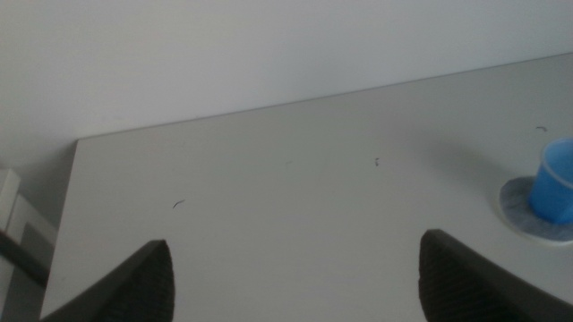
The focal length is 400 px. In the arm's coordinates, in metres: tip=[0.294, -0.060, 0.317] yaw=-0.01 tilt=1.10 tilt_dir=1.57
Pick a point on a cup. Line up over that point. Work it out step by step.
Cup: at (558, 190)
Where the gripper would land: below the image
Offset right in the image ≈ 0.261 m
Offset up in the image ≈ 0.190 m
Image right, in the arm's axes = (cos(yaw), sin(yaw)) = (cos(-0.01), sin(-0.01)) = (1.000, -0.010)
Image up, in the arm's axes = (-sin(yaw), cos(yaw)) = (0.010, 1.000)
Move = offset right × image right + offset up × image up = 0.261 × (1.000, -0.010) + 0.190 × (0.010, 1.000) = (0.263, 0.187) m
Goal = tip + move = (0.294, -0.060) + (0.263, 0.187) = (0.557, 0.127) m
Length of the move = √(0.263² + 0.187²) = 0.323 m
Lined up before moving (within 0.02 m)? 0.323 ≥ 0.02, so no
